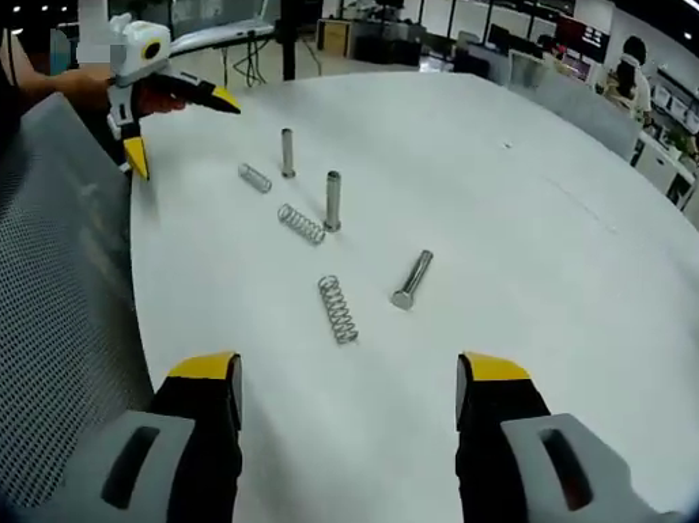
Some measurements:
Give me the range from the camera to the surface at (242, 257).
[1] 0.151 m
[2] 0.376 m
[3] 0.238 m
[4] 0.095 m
3
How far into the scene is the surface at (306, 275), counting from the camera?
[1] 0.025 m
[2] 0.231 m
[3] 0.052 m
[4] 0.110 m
2
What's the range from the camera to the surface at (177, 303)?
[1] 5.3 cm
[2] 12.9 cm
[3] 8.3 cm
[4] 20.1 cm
4
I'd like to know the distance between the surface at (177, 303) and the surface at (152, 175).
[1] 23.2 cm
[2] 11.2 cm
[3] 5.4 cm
1
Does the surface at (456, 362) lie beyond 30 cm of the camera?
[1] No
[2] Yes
1
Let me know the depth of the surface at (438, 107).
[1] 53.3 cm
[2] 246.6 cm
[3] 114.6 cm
1
